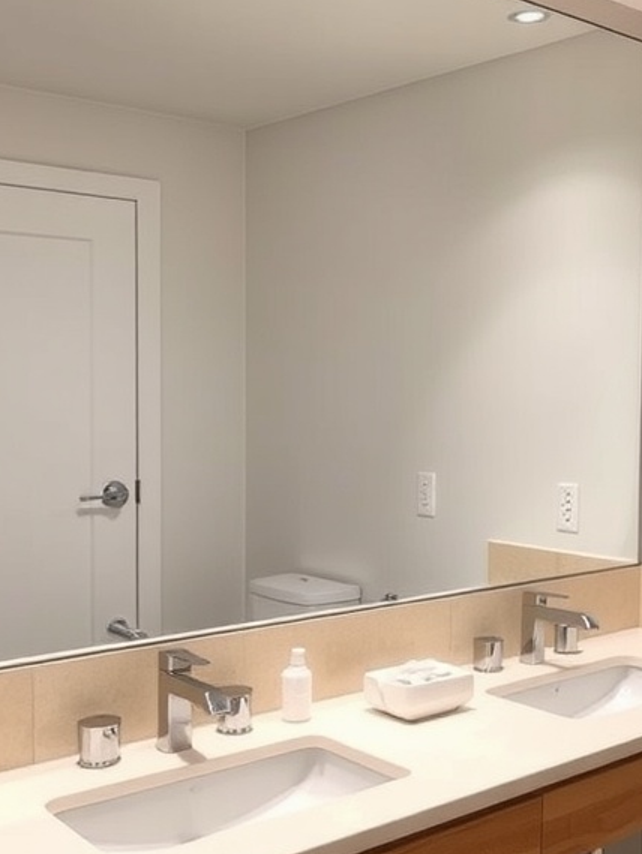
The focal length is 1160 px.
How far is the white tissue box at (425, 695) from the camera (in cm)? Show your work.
Edges: (365, 701), (473, 674)
Actual size ≈ 19.4 cm
Apparent size = √((473 - 365)² + (701 - 674)²) = 111 px
Distance from the camera = focal length · actual size / apparent size = 1160 · 19.4 / 111 = 202.7 cm
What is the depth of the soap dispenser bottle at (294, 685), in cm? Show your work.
Edges: (296, 647), (296, 723)
Actual size ≈ 13.0 cm
Apparent size = 723 - 647 = 76 px
Distance from the camera = focal length · actual size / apparent size = 1160 · 13.0 / 76 = 198.4 cm
